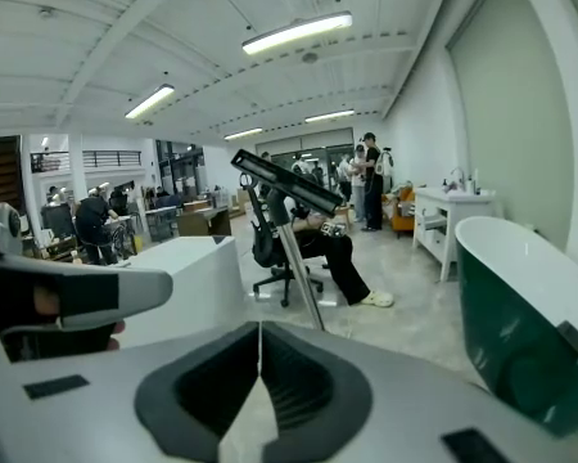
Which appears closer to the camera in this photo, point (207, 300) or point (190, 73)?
point (207, 300)

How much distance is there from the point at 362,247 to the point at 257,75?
10.534 ft

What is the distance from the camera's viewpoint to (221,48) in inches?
71.27

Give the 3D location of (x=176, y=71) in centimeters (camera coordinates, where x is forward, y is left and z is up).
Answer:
(200.6, 156.1, 233.6)

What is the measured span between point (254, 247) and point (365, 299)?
1.002m

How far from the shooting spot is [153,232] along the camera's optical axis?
4.057m

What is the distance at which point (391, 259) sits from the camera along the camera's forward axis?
224.3 cm

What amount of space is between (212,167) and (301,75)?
9.946 feet

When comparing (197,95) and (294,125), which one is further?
(294,125)

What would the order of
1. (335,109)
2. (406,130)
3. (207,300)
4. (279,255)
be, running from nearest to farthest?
(207,300) → (279,255) → (406,130) → (335,109)

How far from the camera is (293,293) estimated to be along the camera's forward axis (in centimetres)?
174.6

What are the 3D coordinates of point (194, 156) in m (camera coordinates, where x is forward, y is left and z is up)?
(4.459, 2.432, 1.973)

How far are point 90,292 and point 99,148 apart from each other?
6488 mm

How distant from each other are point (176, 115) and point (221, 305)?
422.7 cm

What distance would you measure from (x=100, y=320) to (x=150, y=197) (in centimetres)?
562.6

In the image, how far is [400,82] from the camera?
2.984m

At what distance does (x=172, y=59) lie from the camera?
1.734 meters

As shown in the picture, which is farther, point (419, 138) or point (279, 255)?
point (419, 138)

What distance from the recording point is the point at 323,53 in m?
2.127

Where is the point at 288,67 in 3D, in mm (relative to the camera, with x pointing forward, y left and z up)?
(2557, -64, 2633)

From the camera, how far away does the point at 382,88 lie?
3599 millimetres

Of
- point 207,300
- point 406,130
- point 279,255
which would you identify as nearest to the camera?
point 207,300

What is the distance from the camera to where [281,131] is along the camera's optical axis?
4772mm
